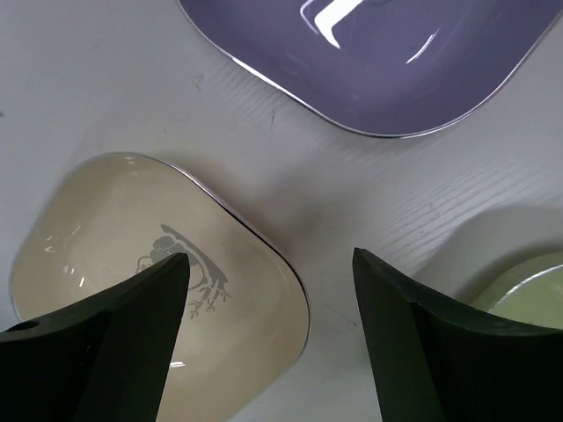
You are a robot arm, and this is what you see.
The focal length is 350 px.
Question: Does the gripper undershoot the lavender plate at pixel (385, 68) with its fingertips when it advances 4 in in its pointing direction?
Answer: No.

Question: Which sideways move, left or right, gets the gripper away from the beige plate at pixel (127, 210)?
Answer: Right.

Question: Using the beige plate at pixel (127, 210) as the anchor, say whether the lavender plate at pixel (385, 68) is right or left of it in the image.
Answer: Right.

Question: Does forward motion of 3.6 in put the gripper's fingertips on the near side of the point level with the beige plate at pixel (127, 210)?
Answer: No.

Question: To bring the beige plate at pixel (127, 210) over to the lavender plate at pixel (385, 68), does the robot need to move it down or up in the image?
Answer: Up.

